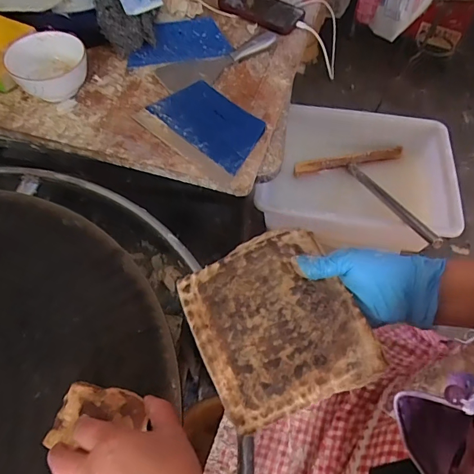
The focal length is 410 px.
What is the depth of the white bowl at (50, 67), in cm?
65.5
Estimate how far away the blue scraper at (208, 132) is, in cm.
62.3
